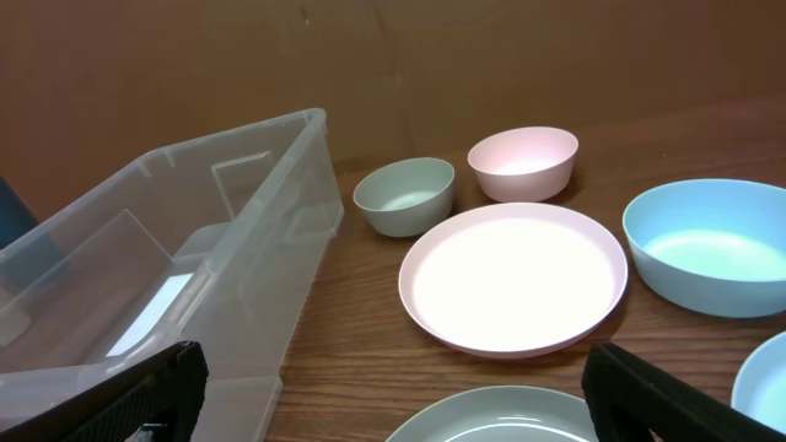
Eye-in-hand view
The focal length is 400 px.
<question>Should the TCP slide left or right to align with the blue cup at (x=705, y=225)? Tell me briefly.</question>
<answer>The blue cup at (x=705, y=225) lies to the gripper's right.</answer>
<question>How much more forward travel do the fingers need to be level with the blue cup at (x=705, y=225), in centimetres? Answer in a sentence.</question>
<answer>In the gripper's forward direction, the gap from the tips to the blue cup at (x=705, y=225) measures 23.1 centimetres.</answer>
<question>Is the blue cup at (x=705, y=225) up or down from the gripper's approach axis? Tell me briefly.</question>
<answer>The gripper should go down.</answer>
